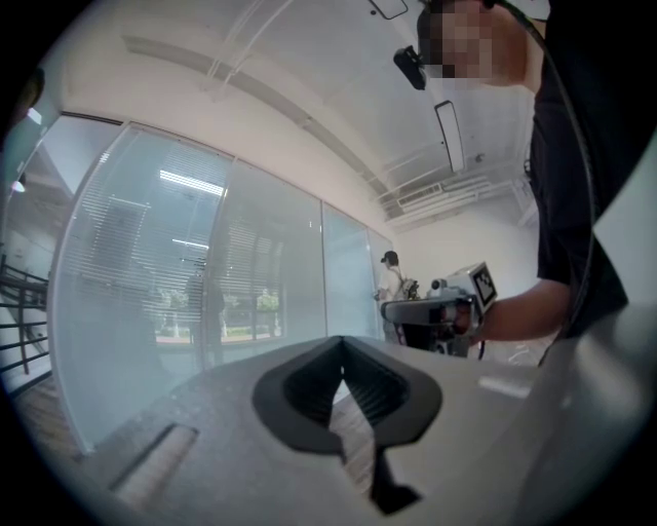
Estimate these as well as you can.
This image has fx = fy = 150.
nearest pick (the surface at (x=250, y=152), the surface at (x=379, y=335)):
the surface at (x=250, y=152)
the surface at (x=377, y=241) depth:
8.9 feet
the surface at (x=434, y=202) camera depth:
8.6 feet
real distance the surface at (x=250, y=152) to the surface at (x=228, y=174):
1.3 feet
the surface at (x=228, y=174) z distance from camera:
3.5 feet
